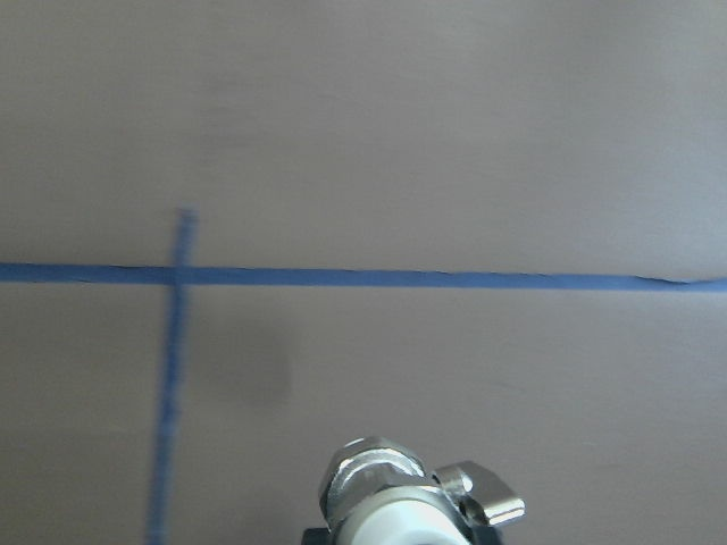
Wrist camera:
Between pixel (x=140, y=394) and pixel (x=487, y=25), how far is it (meters)? Number only. 0.312
How far is it from pixel (x=206, y=23) over to pixel (x=299, y=161) (meters)? Number only. 0.099
Depth to pixel (x=206, y=23), please. (in meters) Number only. 0.312
Say the depth of pixel (x=299, y=161). (in meters) Number only. 0.313
how far is pixel (x=358, y=400) from pixel (x=65, y=119) in real life
(in meters) Number only. 0.225
Is distance camera to pixel (x=140, y=394) smaller than 0.47 m? (Y/N) Y
Would pixel (x=461, y=173) be more than 0.8 m from the camera in this shot? (Y/N) N
Need the farther of pixel (x=487, y=25) and pixel (x=358, y=400) from the camera. pixel (x=487, y=25)
